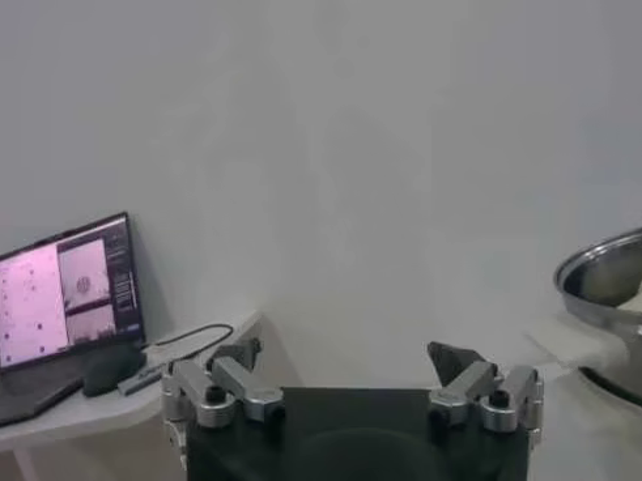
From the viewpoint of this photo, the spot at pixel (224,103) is 31.8 in away.
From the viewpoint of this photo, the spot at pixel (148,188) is 34.0 in away.
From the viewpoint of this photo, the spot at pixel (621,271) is 17.4 in away.
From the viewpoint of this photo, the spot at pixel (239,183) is 31.8 in away.
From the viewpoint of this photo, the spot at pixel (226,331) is 26.6 in away.
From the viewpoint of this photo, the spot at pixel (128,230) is 33.3 in away.
